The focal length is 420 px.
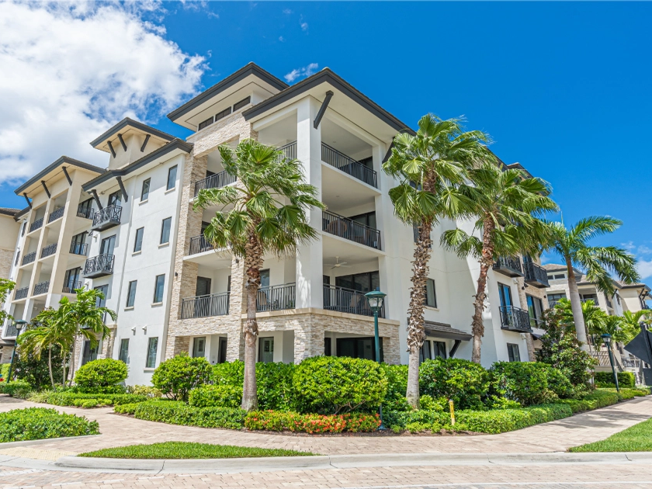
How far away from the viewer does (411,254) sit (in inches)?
844

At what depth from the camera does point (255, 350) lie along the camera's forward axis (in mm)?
14130

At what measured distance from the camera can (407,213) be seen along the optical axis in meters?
15.8

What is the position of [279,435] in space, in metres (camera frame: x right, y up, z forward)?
(-1.34, -5.45, 12.01)

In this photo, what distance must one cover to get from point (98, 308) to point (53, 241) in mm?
18401

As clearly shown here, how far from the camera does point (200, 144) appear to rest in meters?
23.5

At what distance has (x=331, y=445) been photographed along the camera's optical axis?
10515 millimetres

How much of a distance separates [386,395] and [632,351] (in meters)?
7.04

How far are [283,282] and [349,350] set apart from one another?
4.89 metres

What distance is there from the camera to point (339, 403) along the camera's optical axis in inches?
511

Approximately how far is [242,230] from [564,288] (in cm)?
3941

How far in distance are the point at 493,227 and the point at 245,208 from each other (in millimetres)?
10439

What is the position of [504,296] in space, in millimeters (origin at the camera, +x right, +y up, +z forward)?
(10616, -3127, 25997)

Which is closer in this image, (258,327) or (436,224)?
(258,327)

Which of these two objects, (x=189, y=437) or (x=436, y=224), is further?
(x=436, y=224)

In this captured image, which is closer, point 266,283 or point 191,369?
point 191,369

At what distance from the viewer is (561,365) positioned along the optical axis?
21937 mm

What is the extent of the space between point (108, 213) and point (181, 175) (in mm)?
7498

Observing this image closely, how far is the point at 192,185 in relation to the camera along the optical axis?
2300cm

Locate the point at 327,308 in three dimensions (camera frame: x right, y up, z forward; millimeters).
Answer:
(52, -2813, 18635)

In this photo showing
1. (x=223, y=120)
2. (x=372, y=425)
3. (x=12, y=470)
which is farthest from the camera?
(x=223, y=120)

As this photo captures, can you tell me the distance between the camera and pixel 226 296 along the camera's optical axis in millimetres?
20391

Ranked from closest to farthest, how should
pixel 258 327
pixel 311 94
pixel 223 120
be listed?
pixel 258 327 → pixel 311 94 → pixel 223 120
